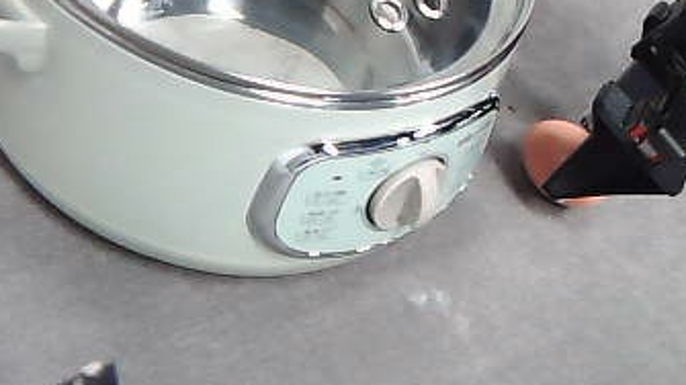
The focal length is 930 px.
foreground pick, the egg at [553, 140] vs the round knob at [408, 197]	round knob
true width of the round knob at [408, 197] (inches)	1.3
